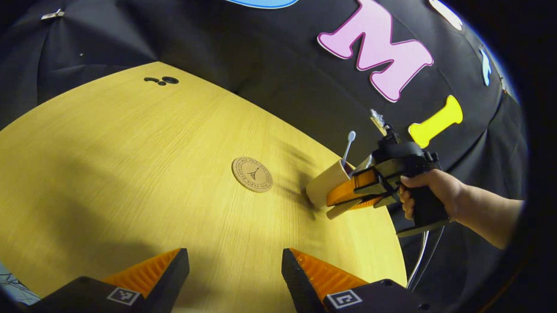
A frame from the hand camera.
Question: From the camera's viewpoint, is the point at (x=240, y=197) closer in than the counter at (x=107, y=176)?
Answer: no

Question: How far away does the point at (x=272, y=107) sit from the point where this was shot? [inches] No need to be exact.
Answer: 26 inches

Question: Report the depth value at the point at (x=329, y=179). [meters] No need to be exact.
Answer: 0.39 meters

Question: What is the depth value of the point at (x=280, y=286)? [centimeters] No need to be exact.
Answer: 22 centimeters

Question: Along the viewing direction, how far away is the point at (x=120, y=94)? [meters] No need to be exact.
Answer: 0.30 meters

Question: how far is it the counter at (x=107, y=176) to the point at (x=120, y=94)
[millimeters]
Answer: 257 millimeters

